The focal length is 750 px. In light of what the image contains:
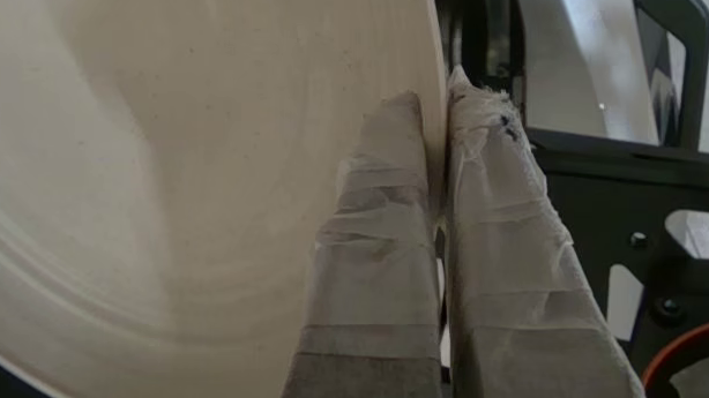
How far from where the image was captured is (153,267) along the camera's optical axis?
0.22 metres

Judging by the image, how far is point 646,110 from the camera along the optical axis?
0.57 metres

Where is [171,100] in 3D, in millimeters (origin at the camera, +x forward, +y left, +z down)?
(204, 50, -27)

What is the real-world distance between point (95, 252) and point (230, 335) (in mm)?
51

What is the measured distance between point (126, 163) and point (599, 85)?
1.434 ft

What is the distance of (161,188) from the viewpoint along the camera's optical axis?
0.704ft

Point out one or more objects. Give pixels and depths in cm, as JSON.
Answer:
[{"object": "plate", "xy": [37, 79], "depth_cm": 21.4}]

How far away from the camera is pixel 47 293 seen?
0.22 metres

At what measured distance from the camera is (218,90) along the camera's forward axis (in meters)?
0.20

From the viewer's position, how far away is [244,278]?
205 mm

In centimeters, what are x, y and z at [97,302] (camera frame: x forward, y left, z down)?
(22.3, 7.5, 3.0)

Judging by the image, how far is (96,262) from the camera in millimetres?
223

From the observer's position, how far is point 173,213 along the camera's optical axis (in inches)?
8.45

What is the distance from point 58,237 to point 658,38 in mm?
479

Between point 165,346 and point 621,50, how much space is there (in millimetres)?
452
